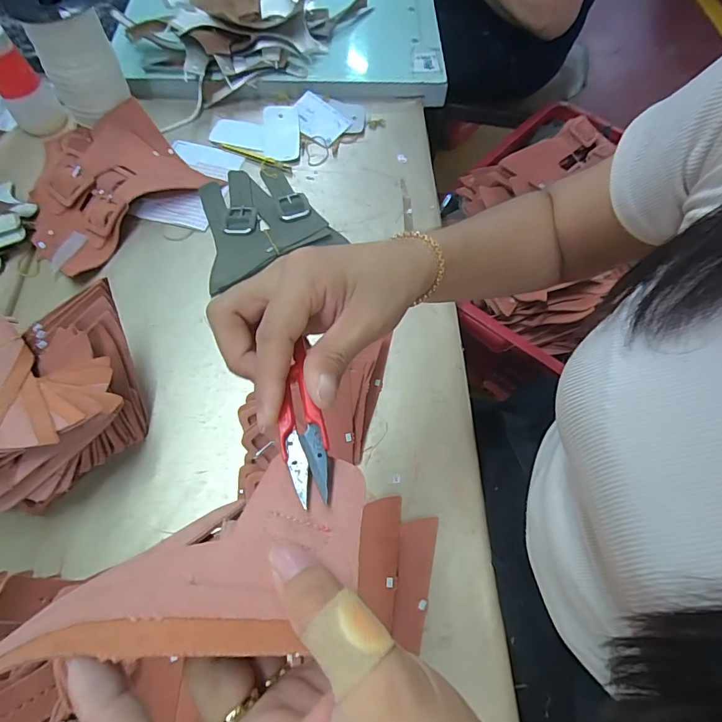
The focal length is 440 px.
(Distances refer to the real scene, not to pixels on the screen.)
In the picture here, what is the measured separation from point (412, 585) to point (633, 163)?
1.185ft

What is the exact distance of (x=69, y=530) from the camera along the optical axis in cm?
40.8

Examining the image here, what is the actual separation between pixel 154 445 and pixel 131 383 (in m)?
0.068

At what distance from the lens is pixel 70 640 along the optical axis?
13.5 centimetres

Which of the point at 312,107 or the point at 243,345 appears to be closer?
the point at 243,345

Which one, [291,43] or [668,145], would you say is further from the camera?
[291,43]

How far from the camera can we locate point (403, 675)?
132 millimetres

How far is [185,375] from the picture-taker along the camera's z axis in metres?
0.480

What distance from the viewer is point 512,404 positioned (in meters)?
0.470

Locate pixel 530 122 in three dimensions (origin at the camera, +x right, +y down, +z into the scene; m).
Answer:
(0.365, -0.512, 0.937)

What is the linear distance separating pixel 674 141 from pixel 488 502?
1.042ft

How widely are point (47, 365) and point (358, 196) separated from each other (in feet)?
1.359

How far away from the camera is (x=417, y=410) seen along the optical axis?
465 millimetres

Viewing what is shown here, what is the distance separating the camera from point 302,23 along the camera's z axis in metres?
0.668

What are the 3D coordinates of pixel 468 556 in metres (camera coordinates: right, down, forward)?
(0.098, 0.179, 0.399)

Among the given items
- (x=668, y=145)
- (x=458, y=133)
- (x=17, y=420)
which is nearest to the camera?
(x=668, y=145)

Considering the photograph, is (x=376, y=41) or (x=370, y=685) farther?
(x=376, y=41)

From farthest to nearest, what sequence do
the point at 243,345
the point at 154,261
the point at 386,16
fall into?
the point at 386,16
the point at 154,261
the point at 243,345

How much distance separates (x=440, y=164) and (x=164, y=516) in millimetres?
1485

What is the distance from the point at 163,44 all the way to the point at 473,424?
2.358 ft

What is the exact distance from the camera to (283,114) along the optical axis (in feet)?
2.141

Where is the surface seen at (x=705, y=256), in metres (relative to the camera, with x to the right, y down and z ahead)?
(0.148, -0.045, 0.187)

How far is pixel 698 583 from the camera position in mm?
183
